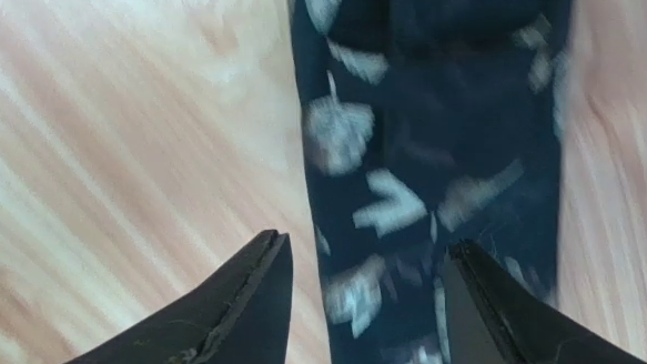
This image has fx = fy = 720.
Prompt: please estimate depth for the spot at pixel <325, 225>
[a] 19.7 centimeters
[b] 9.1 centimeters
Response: [a] 19.7 centimeters

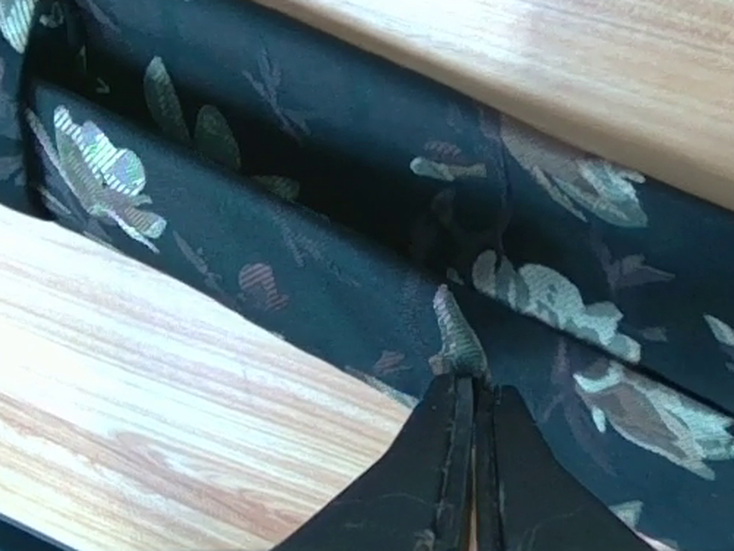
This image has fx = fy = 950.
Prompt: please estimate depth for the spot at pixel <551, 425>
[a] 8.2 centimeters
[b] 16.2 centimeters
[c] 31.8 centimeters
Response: [b] 16.2 centimeters

